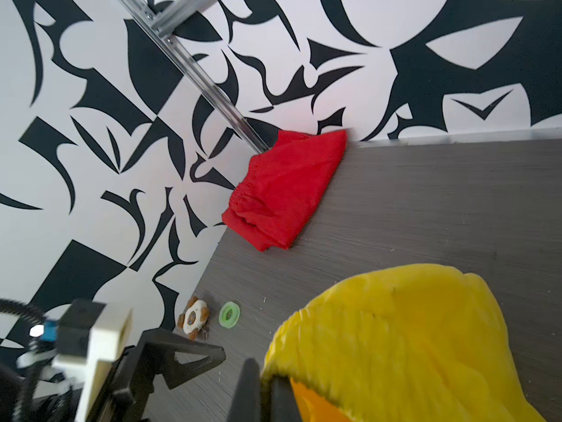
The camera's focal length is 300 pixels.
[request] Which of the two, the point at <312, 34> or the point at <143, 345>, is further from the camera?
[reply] It would be the point at <312, 34>.
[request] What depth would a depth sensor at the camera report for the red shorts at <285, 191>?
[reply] 70.2 cm.
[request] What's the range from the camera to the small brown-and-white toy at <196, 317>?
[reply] Estimated at 66.8 cm.
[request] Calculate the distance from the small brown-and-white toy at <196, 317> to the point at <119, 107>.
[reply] The distance is about 47.5 cm.
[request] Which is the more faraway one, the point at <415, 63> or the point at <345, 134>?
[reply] That would be the point at <345, 134>.
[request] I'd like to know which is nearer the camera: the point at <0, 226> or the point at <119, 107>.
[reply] That's the point at <0, 226>.
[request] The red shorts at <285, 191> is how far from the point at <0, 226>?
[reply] I get 55.9 cm.
